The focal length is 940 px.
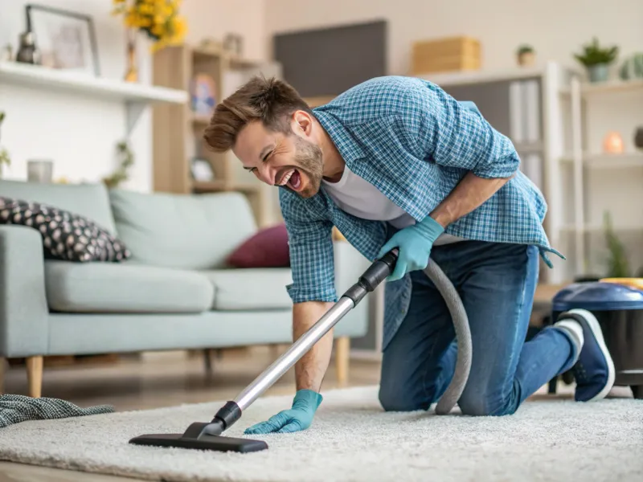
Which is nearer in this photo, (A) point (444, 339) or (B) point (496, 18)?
(A) point (444, 339)

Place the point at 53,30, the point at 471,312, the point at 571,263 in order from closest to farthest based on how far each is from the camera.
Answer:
1. the point at 471,312
2. the point at 53,30
3. the point at 571,263

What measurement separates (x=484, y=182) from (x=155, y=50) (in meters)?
3.44

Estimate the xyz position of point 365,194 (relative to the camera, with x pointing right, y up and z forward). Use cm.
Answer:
(10, 10, 204)

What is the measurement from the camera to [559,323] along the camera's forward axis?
8.32ft

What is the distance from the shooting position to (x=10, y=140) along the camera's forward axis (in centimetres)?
435

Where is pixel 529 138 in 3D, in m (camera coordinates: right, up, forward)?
(1.26, 0.62, 5.70)

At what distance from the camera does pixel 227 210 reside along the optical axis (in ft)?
14.0

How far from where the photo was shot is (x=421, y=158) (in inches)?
77.6

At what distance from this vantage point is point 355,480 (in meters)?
1.38

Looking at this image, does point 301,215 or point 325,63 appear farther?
point 325,63

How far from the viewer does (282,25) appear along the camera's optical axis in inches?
267

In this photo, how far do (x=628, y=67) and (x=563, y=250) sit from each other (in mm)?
1143

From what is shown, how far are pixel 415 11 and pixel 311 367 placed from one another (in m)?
4.68

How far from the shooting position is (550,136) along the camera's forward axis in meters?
5.61

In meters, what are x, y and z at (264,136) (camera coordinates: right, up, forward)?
(-0.11, 0.21, 1.86)

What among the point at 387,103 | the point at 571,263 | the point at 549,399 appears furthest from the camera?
the point at 571,263

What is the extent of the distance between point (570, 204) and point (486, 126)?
3.97 metres

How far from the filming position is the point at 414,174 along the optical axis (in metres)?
1.96

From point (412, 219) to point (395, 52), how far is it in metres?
4.47

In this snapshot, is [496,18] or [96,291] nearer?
[96,291]

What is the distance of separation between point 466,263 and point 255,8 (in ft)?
16.1

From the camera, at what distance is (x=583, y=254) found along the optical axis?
569 cm
